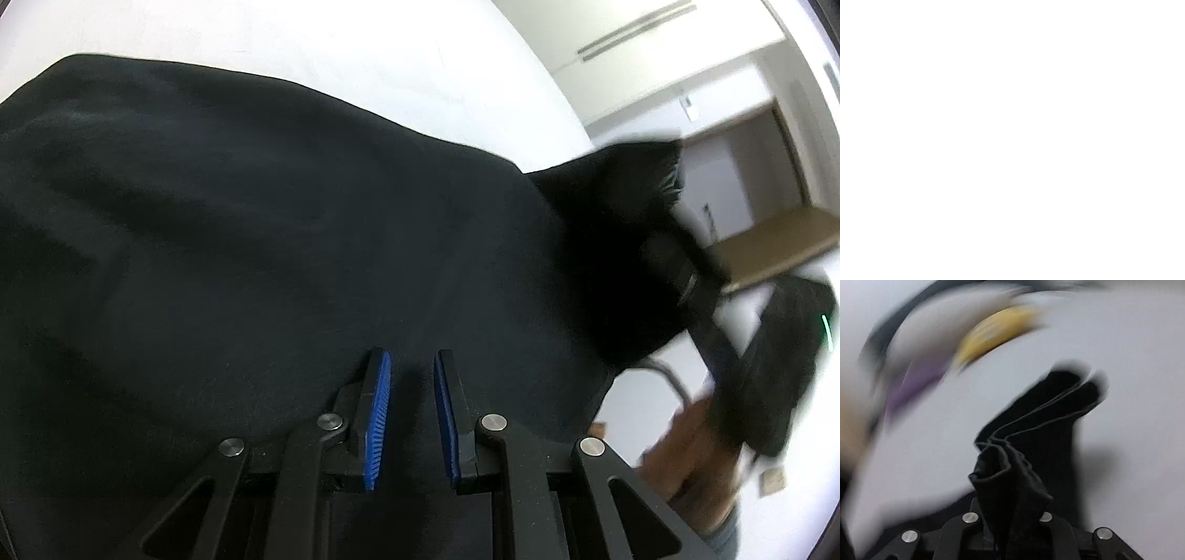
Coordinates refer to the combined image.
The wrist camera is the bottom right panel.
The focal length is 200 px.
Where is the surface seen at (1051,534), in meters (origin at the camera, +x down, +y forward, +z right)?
(0.044, 0.067, 0.015)

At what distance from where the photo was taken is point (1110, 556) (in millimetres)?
51

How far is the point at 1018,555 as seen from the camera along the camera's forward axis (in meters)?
0.071

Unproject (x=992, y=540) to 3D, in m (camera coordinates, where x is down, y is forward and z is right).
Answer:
(0.047, 0.068, -0.008)

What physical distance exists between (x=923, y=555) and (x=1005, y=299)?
0.891 meters

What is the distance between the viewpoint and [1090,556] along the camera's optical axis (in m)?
0.060

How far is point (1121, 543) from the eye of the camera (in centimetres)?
5.7

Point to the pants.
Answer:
(1036,423)

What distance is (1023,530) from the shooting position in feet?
0.230

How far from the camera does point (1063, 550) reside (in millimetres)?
57

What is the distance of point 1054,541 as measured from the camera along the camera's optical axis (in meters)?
0.062

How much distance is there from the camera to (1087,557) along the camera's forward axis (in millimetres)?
60
